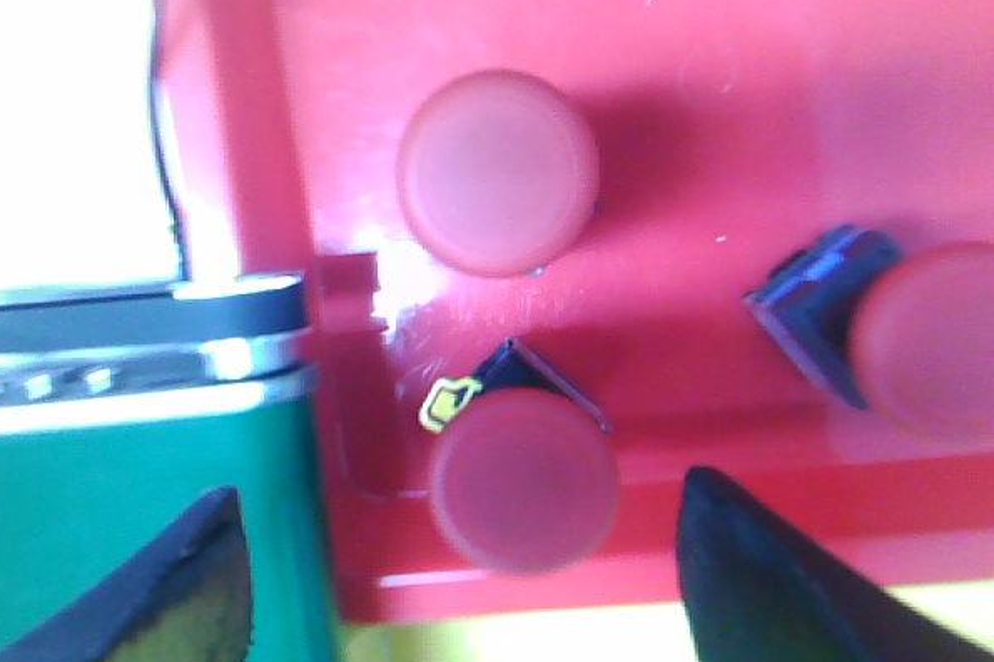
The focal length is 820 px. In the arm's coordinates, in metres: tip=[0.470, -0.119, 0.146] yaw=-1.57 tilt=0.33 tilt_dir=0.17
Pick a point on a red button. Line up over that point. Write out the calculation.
Red button: at (523, 483)
Going straight down, the gripper lands at: (486, 474)
Offset right in the image ≈ 0.007 m
Offset up in the image ≈ -0.003 m
Image right, in the arm's axes = (cos(yaw), sin(yaw)) = (cos(-1.57), sin(-1.57)) = (0.001, -1.000)
Image up, in the arm's axes = (-sin(yaw), cos(yaw)) = (1.000, 0.001)
Move = offset right × image right + offset up × image up = 0.007 × (0.001, -1.000) + (-0.003) × (1.000, 0.001) = (-0.003, -0.007) m
Goal = tip + move = (0.470, -0.119) + (-0.003, -0.007) = (0.467, -0.126) m
Length of the move = √((-0.003)² + (-0.007)²) = 0.008 m
Already lined up (within 0.02 m)? 0.008 < 0.02, so yes
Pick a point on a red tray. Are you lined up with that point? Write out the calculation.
Red tray: at (777, 91)
Going straight down, the gripper lands at: (486, 474)
Offset right in the image ≈ 0.077 m
Offset up in the image ≈ 0.085 m
Image right, in the arm's axes = (cos(yaw), sin(yaw)) = (cos(-1.57), sin(-1.57)) = (0.001, -1.000)
Image up, in the arm's axes = (-sin(yaw), cos(yaw)) = (1.000, 0.001)
Move = offset right × image right + offset up × image up = 0.077 × (0.001, -1.000) + 0.085 × (1.000, 0.001) = (0.085, -0.077) m
Goal = tip + move = (0.470, -0.119) + (0.085, -0.077) = (0.555, -0.196) m
Length of the move = √(0.085² + (-0.077)²) = 0.115 m
Lined up (within 0.02 m)? 0.115 ≥ 0.02, so no
